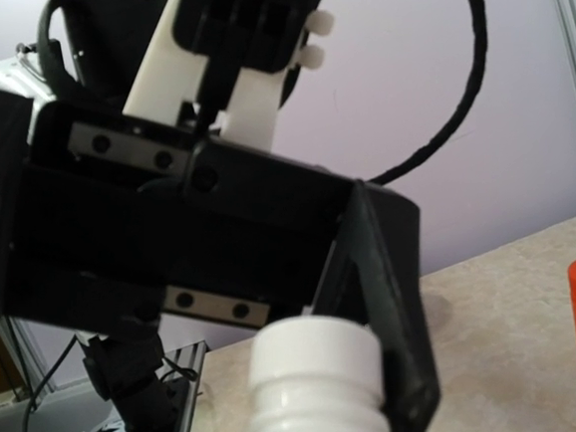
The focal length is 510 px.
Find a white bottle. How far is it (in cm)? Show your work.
Pixel: (317, 365)
Endpoints: (249, 387), (382, 387)
Size in the image = 382 − 249 = 133 px
Real size ≈ 2.6 cm
Distance = focal length × real size / size in the image = 510 × 2.6 / 133 = 10.0 cm
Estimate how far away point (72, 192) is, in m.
0.140
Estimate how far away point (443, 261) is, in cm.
81.8
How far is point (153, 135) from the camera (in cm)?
15.6
